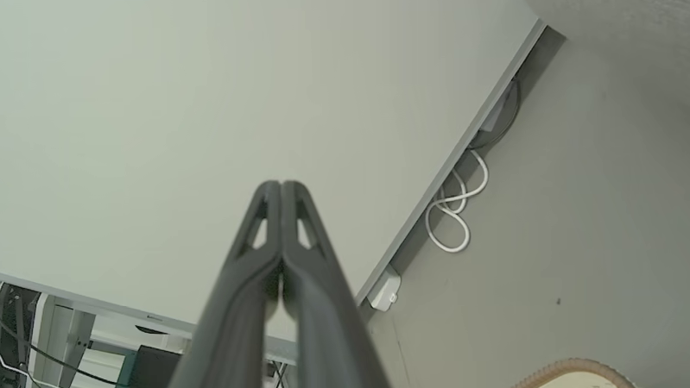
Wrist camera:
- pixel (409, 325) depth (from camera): 938 millimetres
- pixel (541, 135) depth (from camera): 764 millimetres
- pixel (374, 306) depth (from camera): 1023 millimetres
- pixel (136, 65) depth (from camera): 648 millimetres
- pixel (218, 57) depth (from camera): 667 millimetres
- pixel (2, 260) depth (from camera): 807 millimetres
